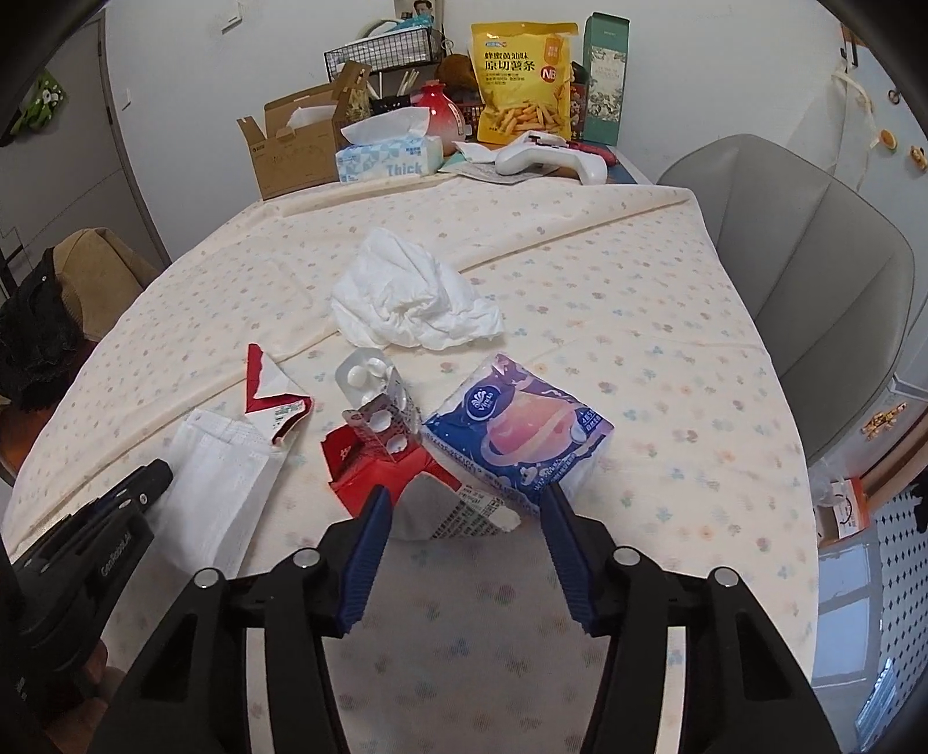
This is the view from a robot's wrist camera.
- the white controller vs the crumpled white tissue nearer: crumpled white tissue
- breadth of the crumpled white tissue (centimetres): 6
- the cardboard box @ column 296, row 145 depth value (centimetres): 41
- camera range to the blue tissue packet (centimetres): 14
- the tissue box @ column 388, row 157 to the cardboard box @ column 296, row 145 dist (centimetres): 18
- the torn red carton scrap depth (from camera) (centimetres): 19
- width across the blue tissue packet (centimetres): 7
